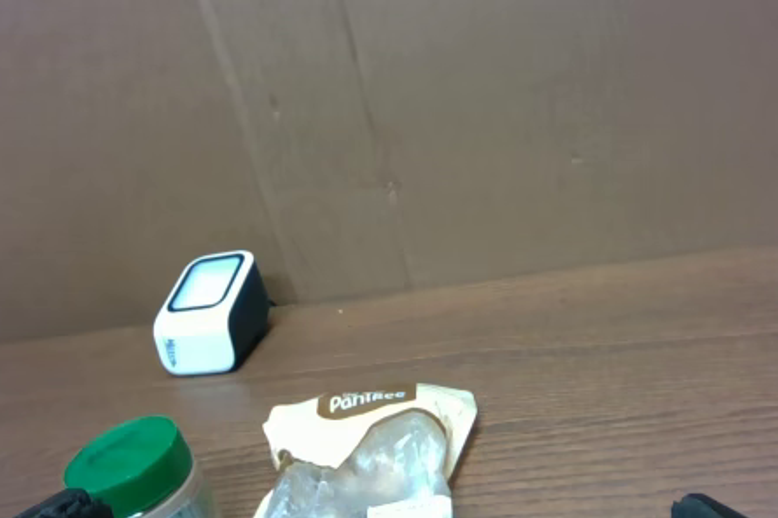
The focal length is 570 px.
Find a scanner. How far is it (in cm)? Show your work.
Position in the image: (210, 315)
Edge pixels: (156, 317), (269, 309)
Size in pixels = sqrt((269 - 156)**2 + (317 - 309)**2) = 113 px
Actual size ~ 11.9 cm
Depth = focal length * actual size / size in pixels = 570 * 11.9 / 113 = 60.0 cm
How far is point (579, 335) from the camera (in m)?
0.484
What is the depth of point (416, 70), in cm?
55.3
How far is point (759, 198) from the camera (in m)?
0.542
